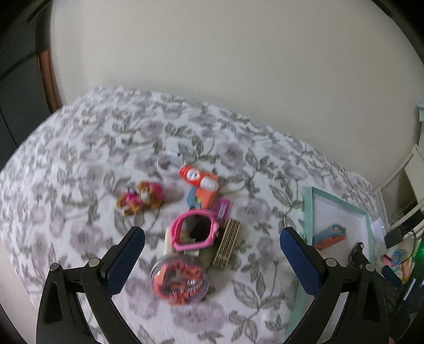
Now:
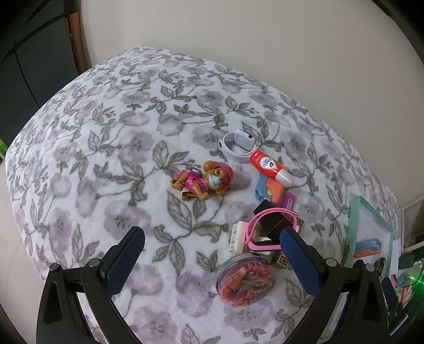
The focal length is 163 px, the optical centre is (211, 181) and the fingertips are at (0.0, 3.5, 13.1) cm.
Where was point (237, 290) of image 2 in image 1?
[168, 287]
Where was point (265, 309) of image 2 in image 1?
[215, 311]
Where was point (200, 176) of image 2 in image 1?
[135, 195]
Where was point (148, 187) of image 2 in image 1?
[100, 209]
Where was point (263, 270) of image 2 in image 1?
[190, 268]
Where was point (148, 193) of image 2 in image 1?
[100, 213]
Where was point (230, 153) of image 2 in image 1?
[163, 172]
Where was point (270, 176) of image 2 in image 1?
[198, 186]
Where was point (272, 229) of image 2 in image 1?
[192, 230]
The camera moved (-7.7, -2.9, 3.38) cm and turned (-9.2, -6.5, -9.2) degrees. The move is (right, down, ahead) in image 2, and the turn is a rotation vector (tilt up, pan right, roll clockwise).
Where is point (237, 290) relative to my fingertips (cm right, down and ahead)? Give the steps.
Same point in image 1: (168, 287)
Lens distortion: too large to triangulate
Estimated depth ≈ 14.7 cm
Right of the camera ≈ 2.9 cm
Down from the camera ≈ 11.8 cm
From the fingertips = (right, down, depth) − fingertips = (2.9, 11.8, 14.7) − (0.0, 3.5, 13.1) = (2.9, 8.3, 1.6) cm
Between the fingers? no
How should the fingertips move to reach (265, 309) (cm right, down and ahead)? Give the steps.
Same point in image 1: (215, 311)
Lens distortion: too large to triangulate
Estimated depth ≈ 16.9 cm
Right of the camera ≈ 7.8 cm
Down from the camera ≈ 18.2 cm
From the fingertips = (right, down, depth) − fingertips = (7.8, 18.2, 16.9) − (0.0, 3.5, 13.1) = (7.8, 14.7, 3.8) cm
Between the fingers? no
